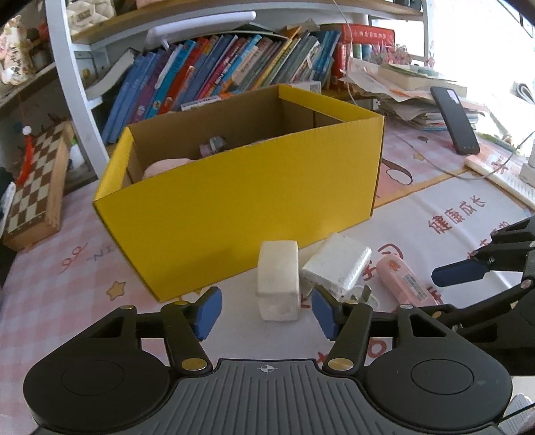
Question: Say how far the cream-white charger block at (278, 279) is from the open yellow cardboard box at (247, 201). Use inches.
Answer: 2.4 in

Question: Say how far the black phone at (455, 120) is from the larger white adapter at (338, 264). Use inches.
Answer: 17.6 in

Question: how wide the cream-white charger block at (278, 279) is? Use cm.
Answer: 2.9 cm

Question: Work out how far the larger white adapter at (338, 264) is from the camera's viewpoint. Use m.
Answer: 0.190 m

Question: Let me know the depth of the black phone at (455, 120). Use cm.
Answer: 36.6 cm

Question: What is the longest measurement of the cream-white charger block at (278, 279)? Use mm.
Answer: 63 mm

